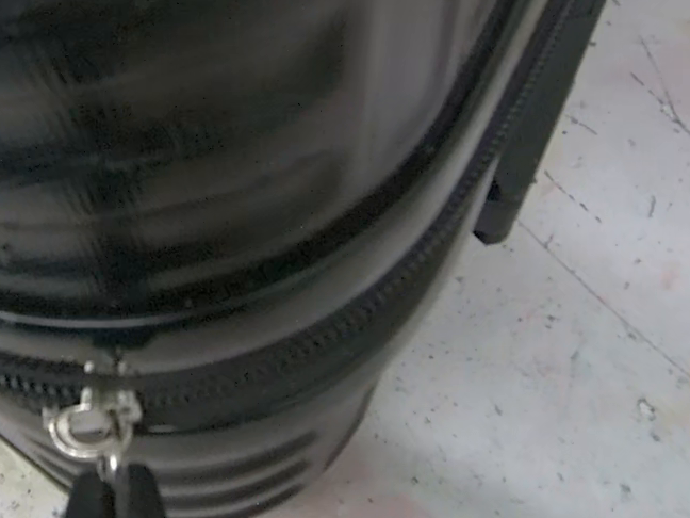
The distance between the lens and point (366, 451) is 22 cm.
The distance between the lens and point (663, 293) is 26 cm.
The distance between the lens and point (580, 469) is 23 cm.
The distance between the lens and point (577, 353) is 24 cm.
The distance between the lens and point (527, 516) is 22 cm.
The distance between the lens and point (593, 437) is 23 cm.
